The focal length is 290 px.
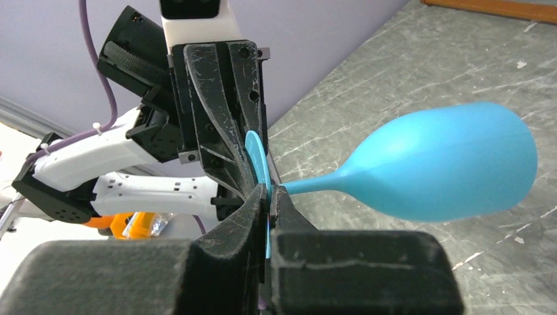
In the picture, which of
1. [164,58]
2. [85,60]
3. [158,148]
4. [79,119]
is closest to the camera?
[164,58]

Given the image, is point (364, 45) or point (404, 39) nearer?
point (404, 39)

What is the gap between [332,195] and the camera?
20.42 inches

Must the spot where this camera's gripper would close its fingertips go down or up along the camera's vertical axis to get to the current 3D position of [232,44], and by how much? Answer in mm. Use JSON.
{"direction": "up", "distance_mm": 99}

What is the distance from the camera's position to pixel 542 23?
42.0 cm

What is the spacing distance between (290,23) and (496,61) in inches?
15.52

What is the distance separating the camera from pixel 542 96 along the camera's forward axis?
1.224 feet

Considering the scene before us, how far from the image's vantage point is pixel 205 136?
223 millimetres

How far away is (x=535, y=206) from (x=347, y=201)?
0.248 meters

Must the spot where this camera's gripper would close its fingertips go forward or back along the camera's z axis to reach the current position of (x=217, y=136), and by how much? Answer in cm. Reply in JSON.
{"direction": "forward", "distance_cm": 7.6}

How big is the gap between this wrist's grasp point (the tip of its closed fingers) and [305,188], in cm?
3.3

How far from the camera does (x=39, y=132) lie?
60.3cm

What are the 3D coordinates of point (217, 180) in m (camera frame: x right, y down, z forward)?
(-0.054, 0.020, 0.229)

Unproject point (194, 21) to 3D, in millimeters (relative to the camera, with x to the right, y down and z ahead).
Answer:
(-66, -99, 208)

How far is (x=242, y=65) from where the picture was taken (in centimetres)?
20.7

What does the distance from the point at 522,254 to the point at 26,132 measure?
86.4 centimetres

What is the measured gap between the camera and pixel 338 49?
0.692 m

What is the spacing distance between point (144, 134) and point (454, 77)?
18.94 inches

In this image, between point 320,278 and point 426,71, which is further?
point 426,71

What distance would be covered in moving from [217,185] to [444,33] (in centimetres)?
50.2

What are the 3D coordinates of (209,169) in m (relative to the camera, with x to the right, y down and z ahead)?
(-0.060, 0.011, 0.231)

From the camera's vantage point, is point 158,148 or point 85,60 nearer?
point 158,148

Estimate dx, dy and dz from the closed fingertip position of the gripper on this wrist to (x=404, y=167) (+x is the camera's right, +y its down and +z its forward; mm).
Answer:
(76, -12, 17)

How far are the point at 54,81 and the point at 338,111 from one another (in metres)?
0.595

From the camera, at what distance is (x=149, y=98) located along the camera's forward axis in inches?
11.38

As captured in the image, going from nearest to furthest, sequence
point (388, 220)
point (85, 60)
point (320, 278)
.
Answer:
1. point (320, 278)
2. point (388, 220)
3. point (85, 60)

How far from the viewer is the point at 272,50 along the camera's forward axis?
0.653 meters
